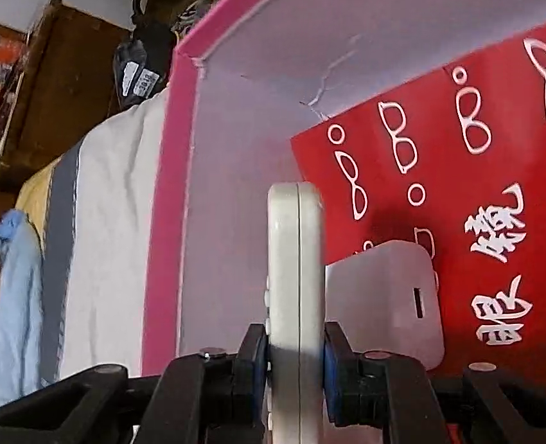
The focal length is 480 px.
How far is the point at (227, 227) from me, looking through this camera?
Around 0.216 m.
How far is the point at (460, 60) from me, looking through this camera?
Around 0.181 m.
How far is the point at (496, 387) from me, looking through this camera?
Around 0.077 m.
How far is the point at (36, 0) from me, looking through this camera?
Around 1.293 m.
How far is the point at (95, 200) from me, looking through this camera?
Around 0.571 m.
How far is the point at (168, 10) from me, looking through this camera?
Around 1.553 m.
